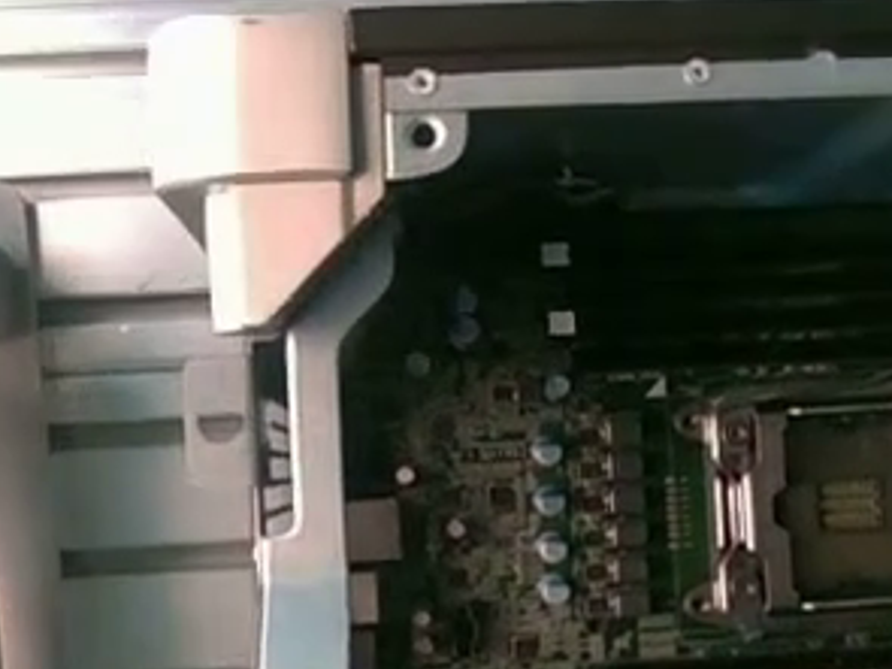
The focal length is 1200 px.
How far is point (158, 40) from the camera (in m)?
0.218
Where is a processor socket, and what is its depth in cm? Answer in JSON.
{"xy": [848, 491], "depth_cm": 36.2}
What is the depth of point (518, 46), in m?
0.215
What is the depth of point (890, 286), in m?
0.365
